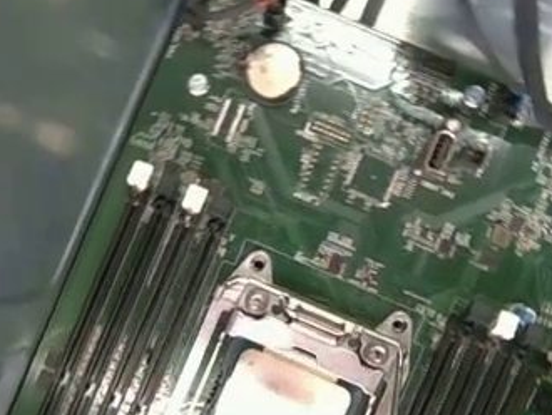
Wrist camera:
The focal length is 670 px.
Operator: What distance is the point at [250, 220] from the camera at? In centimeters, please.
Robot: Estimated at 24.4 cm.
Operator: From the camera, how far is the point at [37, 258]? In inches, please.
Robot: Approximately 8.2 in.
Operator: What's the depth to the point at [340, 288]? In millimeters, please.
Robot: Depth: 243 mm.
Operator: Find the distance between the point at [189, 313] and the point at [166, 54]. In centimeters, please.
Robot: I get 9.6 cm.
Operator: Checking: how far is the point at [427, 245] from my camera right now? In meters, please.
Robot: Depth: 0.246 m.
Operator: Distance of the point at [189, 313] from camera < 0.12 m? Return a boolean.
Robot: False
